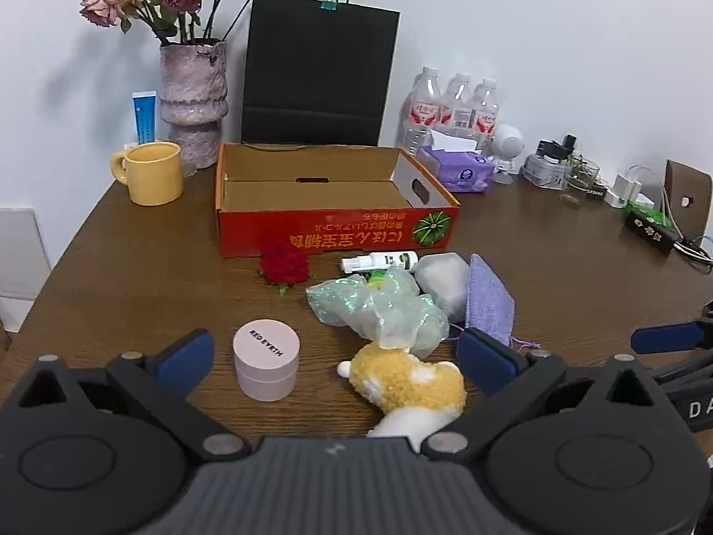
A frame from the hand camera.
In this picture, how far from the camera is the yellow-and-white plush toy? It's about 27.6 centimetres away.
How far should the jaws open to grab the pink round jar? The pink round jar: about 5.2 centimetres.
